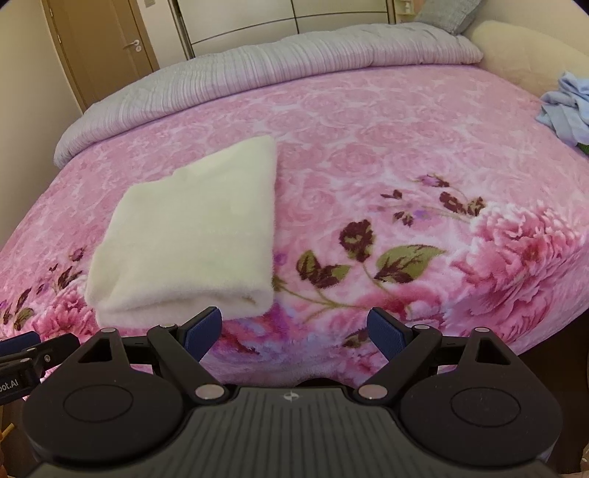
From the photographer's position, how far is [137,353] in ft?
0.262

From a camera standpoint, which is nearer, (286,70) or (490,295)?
(490,295)

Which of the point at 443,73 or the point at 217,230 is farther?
the point at 443,73

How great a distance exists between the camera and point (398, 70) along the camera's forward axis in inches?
31.47

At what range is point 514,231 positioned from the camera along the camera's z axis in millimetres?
261

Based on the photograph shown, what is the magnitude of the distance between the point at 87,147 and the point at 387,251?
51.72 inches

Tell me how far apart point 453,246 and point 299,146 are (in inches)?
12.91

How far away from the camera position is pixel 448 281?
245 millimetres

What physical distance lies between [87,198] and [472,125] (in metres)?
0.989

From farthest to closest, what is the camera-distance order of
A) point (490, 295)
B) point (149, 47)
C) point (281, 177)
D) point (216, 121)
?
point (149, 47)
point (216, 121)
point (281, 177)
point (490, 295)

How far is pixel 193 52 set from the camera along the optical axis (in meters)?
1.526

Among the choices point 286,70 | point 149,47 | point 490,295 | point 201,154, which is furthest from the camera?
point 149,47

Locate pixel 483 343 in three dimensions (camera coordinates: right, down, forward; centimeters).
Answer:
(6.6, 3.3, 7.5)

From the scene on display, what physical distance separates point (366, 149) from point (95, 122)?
109.9cm

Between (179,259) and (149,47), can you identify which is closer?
(179,259)

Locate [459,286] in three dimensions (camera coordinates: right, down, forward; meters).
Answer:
(0.169, 0.038, 0.240)

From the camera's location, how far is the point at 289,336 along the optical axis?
25.4cm

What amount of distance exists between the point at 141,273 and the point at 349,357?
0.757 ft

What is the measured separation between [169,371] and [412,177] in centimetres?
38.8

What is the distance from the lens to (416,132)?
1.544 ft

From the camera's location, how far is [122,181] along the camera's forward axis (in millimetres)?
599

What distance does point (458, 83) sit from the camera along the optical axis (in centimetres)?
67.3

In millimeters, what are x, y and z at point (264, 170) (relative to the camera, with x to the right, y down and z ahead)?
(-40, -108, 368)
